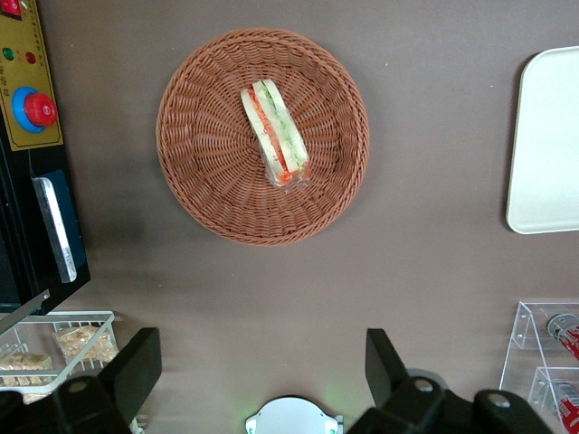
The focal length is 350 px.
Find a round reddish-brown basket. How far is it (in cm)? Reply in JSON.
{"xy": [199, 153], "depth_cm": 52.7}
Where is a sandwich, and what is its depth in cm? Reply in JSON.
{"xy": [277, 135], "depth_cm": 43.2}
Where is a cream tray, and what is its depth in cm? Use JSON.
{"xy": [546, 135], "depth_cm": 50.1}
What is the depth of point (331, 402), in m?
0.701
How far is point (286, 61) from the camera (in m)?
0.466
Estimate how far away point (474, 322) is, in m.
0.620
